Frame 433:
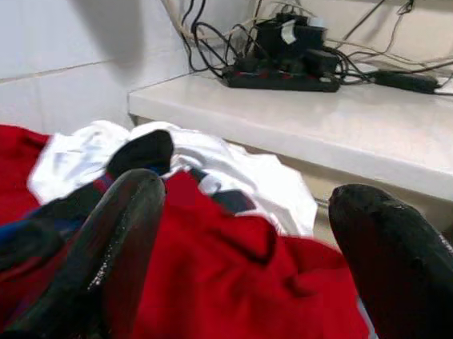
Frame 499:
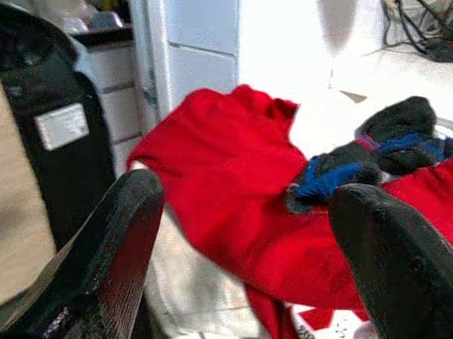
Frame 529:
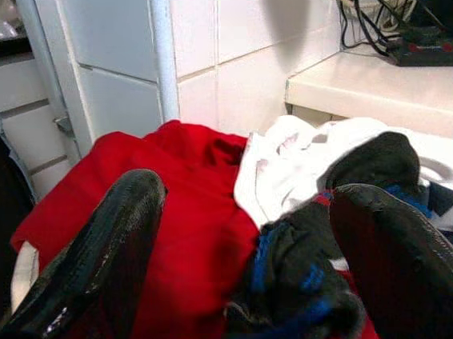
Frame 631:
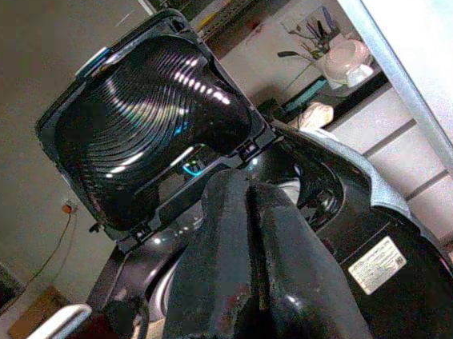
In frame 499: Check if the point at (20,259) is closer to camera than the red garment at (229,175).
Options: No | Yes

No

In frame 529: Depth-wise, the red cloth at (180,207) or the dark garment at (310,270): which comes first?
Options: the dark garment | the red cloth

the dark garment

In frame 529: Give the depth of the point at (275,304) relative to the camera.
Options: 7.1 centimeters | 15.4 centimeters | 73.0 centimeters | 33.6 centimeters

15.4 centimeters

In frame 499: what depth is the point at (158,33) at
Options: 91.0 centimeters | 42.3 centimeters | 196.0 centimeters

42.3 centimeters

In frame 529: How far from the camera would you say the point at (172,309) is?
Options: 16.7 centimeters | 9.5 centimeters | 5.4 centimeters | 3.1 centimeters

16.7 centimeters

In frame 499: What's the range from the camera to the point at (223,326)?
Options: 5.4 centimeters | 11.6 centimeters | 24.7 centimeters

24.7 centimeters

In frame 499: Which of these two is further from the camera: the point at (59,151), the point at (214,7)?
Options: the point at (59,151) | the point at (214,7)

the point at (59,151)

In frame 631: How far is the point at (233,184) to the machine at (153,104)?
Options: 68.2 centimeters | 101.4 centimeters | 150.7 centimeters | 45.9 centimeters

68.2 centimeters

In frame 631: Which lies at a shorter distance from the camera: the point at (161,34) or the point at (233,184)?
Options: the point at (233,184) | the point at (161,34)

the point at (233,184)

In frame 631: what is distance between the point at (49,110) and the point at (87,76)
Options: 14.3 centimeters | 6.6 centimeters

14.3 centimeters

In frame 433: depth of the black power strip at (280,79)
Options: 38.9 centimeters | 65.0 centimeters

65.0 centimeters

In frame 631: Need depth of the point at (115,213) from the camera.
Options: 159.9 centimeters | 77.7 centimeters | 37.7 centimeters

77.7 centimeters

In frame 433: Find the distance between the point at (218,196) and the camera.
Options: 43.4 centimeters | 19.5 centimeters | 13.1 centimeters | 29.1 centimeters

29.1 centimeters

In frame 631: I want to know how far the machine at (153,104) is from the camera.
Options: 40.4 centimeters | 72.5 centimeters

72.5 centimeters

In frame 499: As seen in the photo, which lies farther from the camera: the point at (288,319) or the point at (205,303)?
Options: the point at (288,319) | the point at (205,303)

the point at (205,303)

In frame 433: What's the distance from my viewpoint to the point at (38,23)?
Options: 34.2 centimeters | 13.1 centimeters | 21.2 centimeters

34.2 centimeters

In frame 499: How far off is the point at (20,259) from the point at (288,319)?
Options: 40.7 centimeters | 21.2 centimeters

40.7 centimeters

